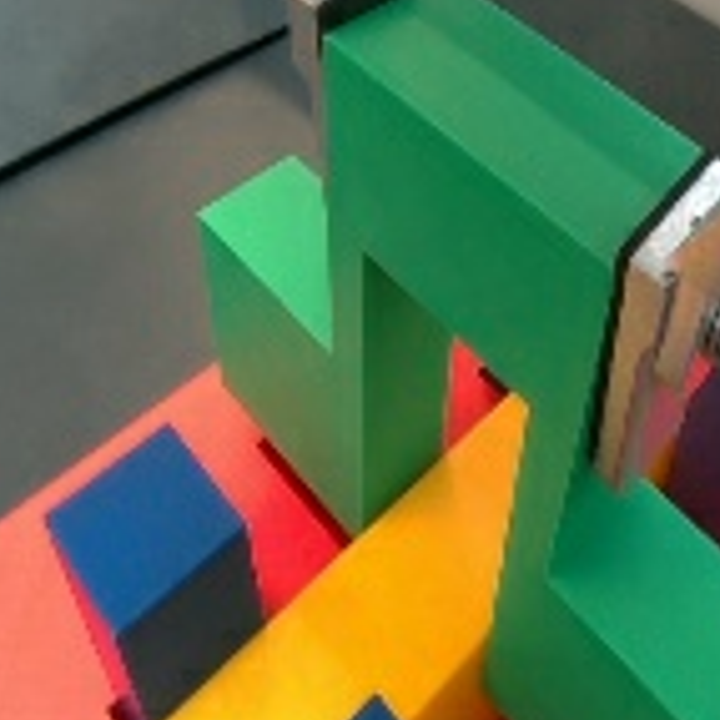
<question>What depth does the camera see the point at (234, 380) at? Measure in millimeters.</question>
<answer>218 millimeters</answer>
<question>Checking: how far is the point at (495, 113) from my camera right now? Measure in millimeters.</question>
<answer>121 millimeters</answer>
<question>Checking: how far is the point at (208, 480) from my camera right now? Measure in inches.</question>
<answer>6.6 inches</answer>
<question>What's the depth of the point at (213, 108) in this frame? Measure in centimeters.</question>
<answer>47.1 centimeters</answer>
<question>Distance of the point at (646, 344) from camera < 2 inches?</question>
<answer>no</answer>
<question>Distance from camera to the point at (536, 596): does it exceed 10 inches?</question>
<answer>no</answer>
